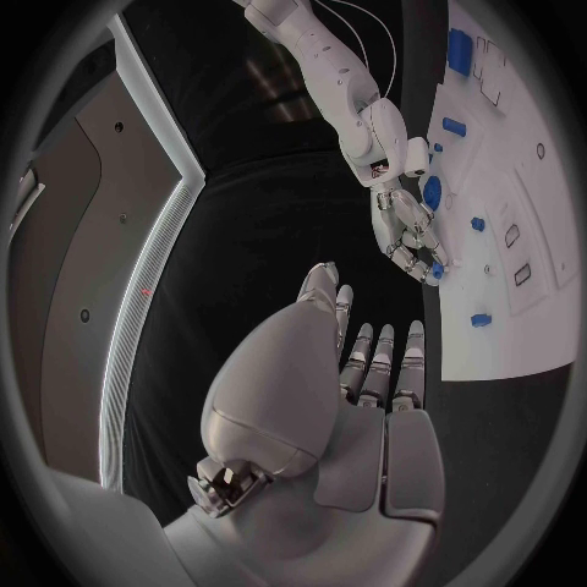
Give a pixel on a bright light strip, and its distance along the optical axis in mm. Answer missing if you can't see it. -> 147,270, 898 millimeters
